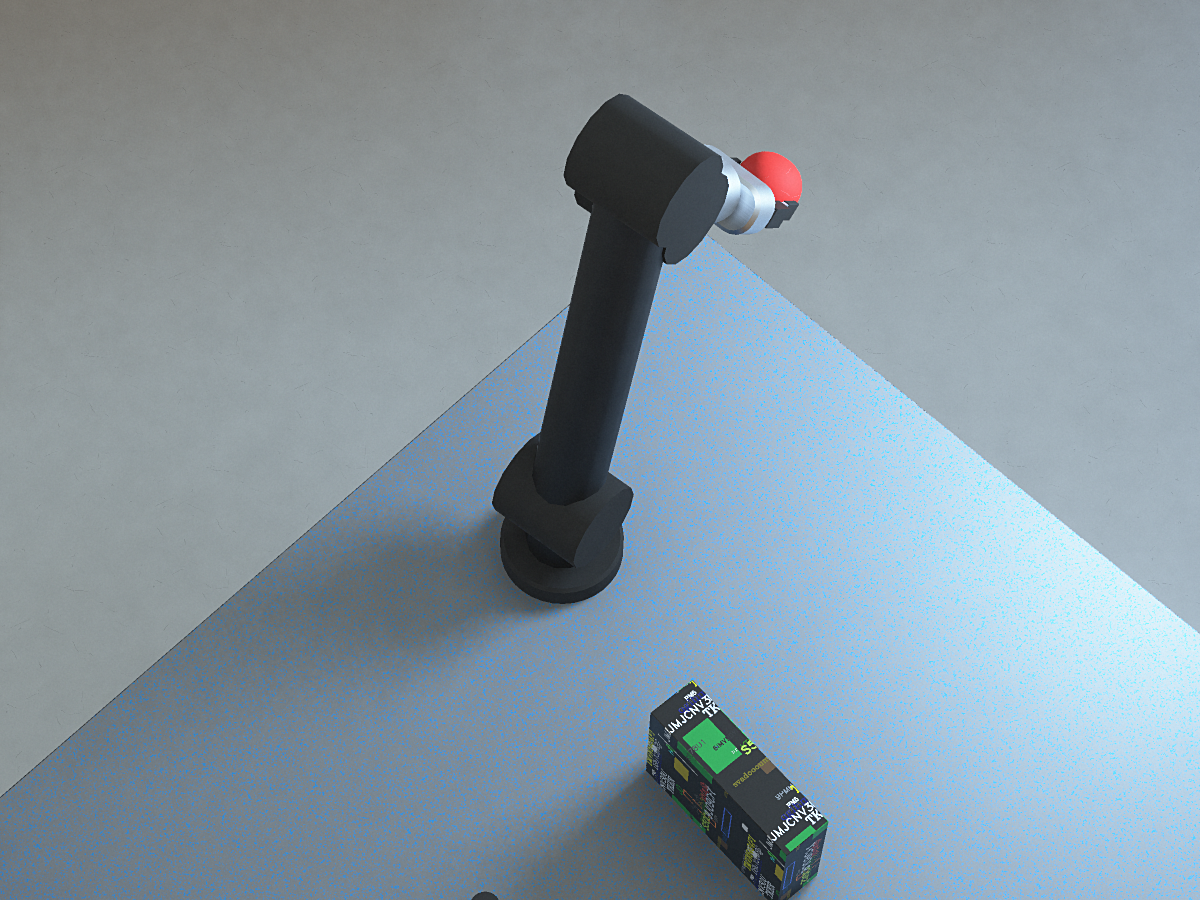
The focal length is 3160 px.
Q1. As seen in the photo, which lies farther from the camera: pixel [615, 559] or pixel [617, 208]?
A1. Pixel [615, 559]

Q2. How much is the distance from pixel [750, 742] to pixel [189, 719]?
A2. About 0.6m

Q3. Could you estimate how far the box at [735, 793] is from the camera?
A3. About 3.3m

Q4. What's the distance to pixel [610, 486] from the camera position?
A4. About 3.5m

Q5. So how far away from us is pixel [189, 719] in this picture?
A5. About 3.5m

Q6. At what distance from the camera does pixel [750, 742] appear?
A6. About 3.4m

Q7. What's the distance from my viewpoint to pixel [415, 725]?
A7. About 3.5m

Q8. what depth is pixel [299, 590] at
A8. About 3.6m

